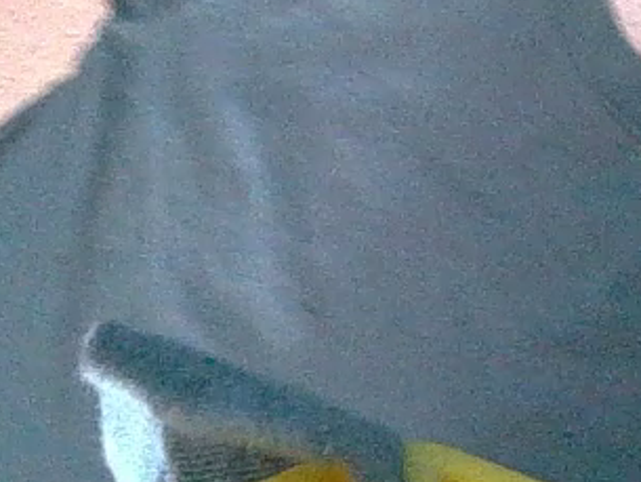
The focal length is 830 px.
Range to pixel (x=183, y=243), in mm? Approx. 435 millimeters
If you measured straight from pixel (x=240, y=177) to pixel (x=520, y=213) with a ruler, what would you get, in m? Approx. 0.159 meters
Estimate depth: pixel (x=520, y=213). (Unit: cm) Approx. 32.8 centimeters
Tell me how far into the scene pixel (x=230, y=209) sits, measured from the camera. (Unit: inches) Approx. 16.7 inches
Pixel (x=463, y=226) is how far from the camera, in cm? Approx. 34.2 centimeters
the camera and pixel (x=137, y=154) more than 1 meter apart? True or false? False
